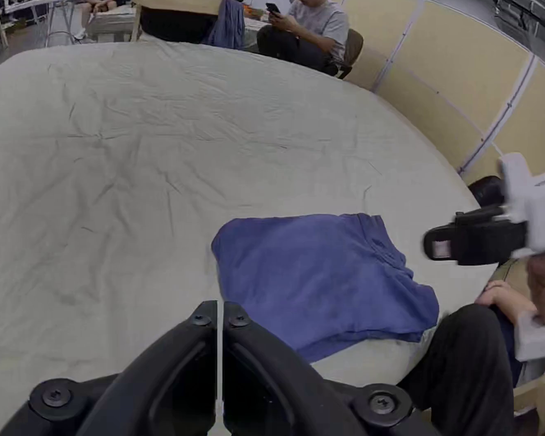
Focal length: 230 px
[request] Find the depth of point (330, 88).
[reply] about 877 mm
[request] In terms of distance to the camera, which is greater: point (234, 58) or point (303, 124)?
[reply] point (234, 58)
[request] Based on this photo, what's the distance between point (218, 122) and point (303, 124)?
[reply] about 226 mm
[request] What depth does the camera see point (48, 59) at?
[reply] about 380 mm
[request] Give me the depth of point (118, 356).
[reply] about 158 mm
[request] Estimate depth: point (218, 122).
[reply] about 424 mm
[request] the depth at point (430, 228)?
[reply] about 495 mm
